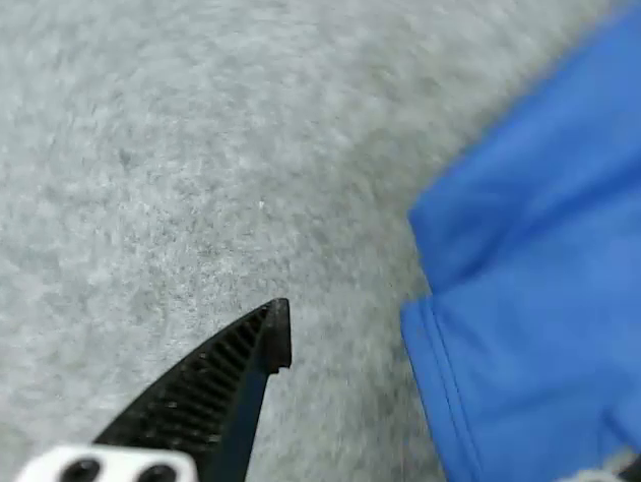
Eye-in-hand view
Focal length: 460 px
From where the picture was taken, the point at <120, 248> is about 204 millimeters away.
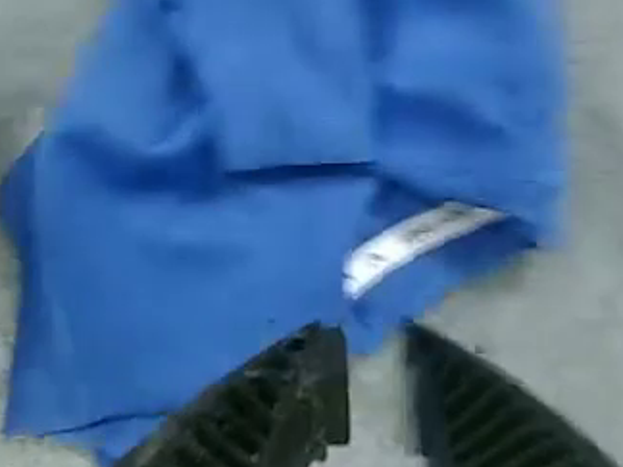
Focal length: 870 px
From where the picture was taken, the small white label located at <423, 241> is about 286 millimeters away.
